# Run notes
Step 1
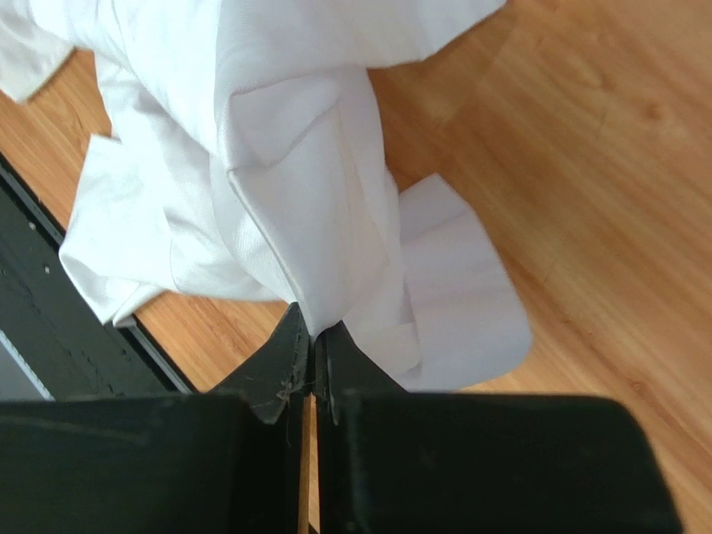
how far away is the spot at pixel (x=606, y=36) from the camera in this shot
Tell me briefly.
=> Roughly 27.8 cm.
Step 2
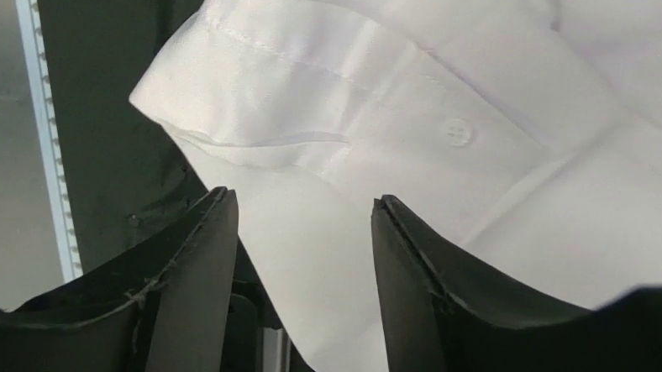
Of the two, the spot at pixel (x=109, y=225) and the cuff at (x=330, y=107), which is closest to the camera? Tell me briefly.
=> The cuff at (x=330, y=107), by the look of it.
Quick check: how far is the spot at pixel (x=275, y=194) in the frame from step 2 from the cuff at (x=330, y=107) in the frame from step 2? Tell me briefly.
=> Close to 4.7 cm.
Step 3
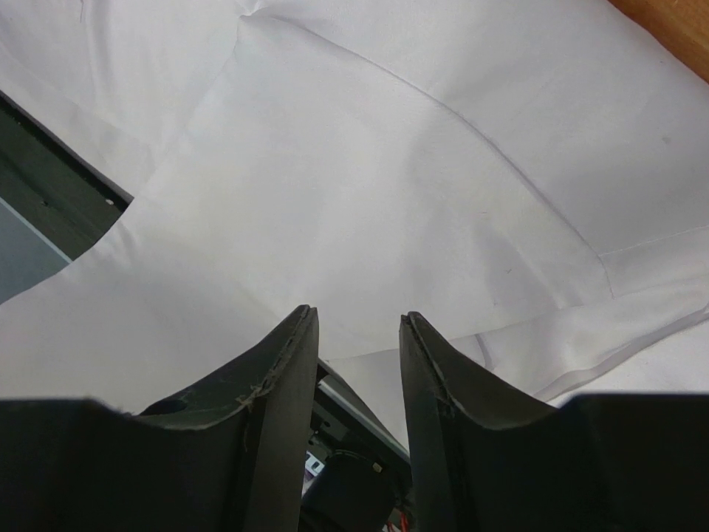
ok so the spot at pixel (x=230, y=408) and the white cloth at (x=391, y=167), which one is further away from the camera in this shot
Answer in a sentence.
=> The white cloth at (x=391, y=167) is further.
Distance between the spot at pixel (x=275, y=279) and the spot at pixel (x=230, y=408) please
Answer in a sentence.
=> My estimate is 27.1 cm.
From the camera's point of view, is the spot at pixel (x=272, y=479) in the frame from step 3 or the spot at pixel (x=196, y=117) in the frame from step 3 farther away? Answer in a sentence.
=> The spot at pixel (x=196, y=117) in the frame from step 3 is further away.
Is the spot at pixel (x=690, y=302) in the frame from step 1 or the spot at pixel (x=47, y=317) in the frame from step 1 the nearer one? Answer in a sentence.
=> The spot at pixel (x=690, y=302) in the frame from step 1 is the nearer one.
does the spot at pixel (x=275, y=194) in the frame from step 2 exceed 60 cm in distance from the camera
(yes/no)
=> No.
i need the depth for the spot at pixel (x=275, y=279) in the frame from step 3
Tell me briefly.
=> Roughly 34.0 cm.
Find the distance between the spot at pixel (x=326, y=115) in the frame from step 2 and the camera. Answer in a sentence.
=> The camera is 21.2 cm from the spot at pixel (x=326, y=115) in the frame from step 2.
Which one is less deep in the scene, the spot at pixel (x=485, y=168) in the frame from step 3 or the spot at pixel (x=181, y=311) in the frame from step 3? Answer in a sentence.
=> The spot at pixel (x=485, y=168) in the frame from step 3 is the nearer one.
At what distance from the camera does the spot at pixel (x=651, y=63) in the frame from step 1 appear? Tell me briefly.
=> 27.4 cm or so.
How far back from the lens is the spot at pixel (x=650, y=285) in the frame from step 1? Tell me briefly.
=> 29.0 cm.
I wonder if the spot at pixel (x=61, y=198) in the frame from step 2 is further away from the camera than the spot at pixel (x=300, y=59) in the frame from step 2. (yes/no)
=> Yes.
